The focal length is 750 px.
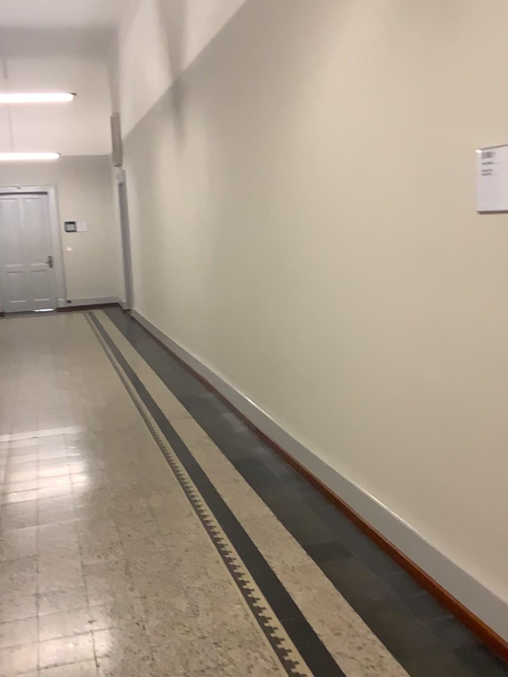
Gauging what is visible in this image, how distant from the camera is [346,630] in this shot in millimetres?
2838

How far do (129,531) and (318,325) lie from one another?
4.85 feet

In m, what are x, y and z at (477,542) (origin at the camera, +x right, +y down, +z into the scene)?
(0.82, 0.75, 2.78)

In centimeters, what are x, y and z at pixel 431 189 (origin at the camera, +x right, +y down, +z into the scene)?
(69, -57, 290)

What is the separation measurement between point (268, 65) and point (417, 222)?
86.9 inches

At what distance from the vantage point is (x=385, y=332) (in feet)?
11.1

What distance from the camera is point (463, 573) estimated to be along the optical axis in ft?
9.41

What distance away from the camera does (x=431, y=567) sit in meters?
3.10

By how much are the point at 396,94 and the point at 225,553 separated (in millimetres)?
2205

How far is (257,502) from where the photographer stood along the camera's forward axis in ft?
13.6

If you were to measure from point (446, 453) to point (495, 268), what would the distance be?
0.81m

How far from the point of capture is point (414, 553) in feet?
10.7

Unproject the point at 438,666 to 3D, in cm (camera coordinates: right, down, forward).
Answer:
(63, 112, 258)

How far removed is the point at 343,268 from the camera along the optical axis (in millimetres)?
3786

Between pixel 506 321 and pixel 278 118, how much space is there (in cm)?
255

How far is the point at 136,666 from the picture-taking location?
8.74 feet

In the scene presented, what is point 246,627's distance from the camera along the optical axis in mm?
2900

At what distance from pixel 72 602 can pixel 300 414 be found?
6.19 ft
